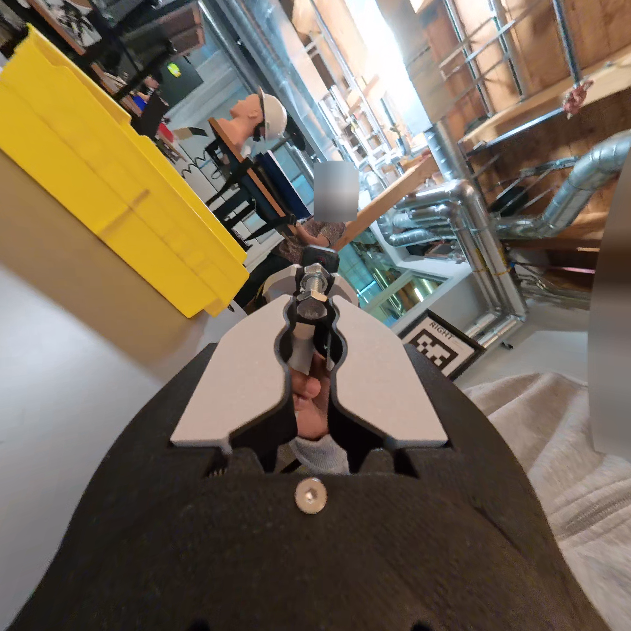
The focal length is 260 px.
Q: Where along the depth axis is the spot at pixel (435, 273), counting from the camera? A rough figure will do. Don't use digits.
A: three hundred fifty-nine centimetres
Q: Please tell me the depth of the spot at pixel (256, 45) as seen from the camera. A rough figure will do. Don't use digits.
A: four hundred twenty-two centimetres
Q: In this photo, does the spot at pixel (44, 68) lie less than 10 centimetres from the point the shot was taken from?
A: no
